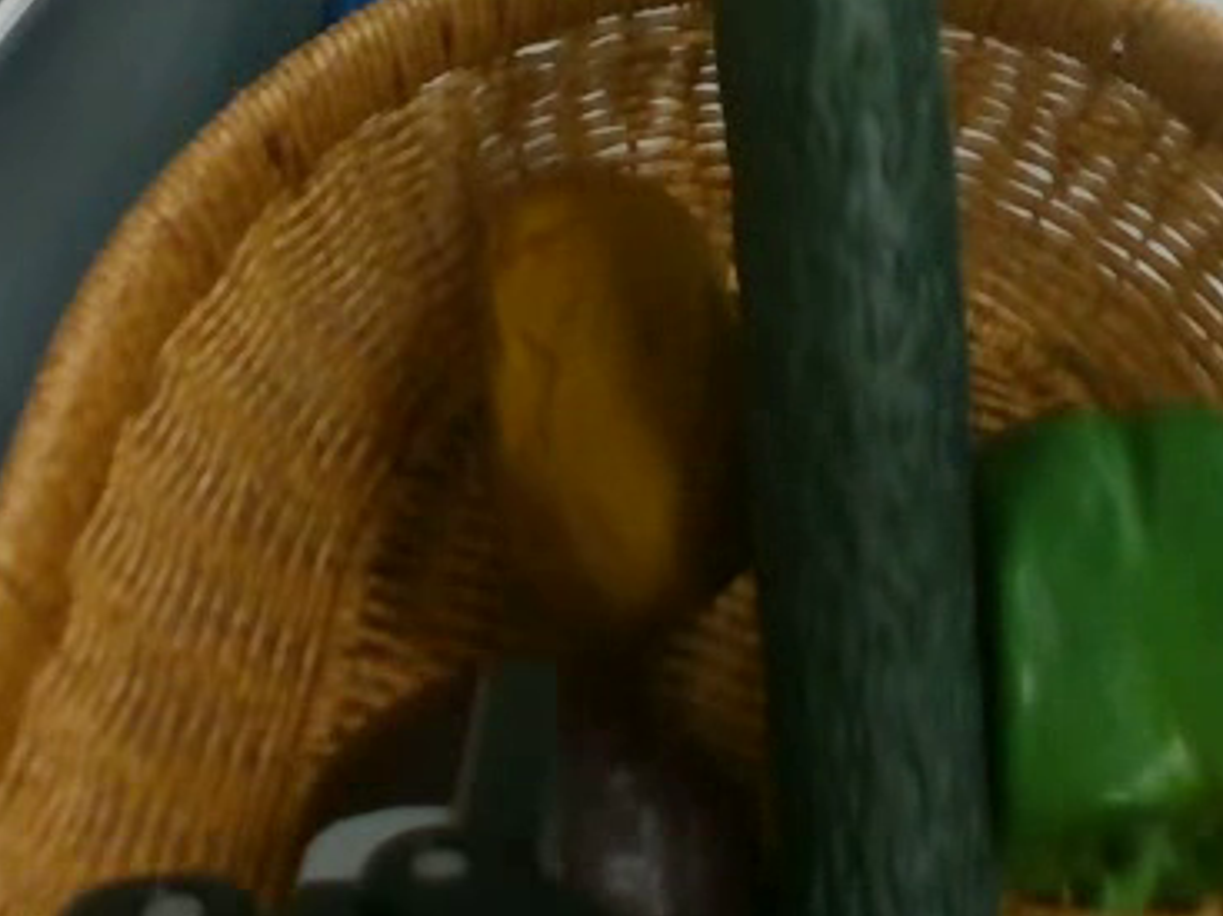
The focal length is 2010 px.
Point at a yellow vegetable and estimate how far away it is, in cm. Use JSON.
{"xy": [601, 408], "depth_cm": 35.4}
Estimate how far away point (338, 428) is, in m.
0.401
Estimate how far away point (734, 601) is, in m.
0.374
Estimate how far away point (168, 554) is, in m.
0.367
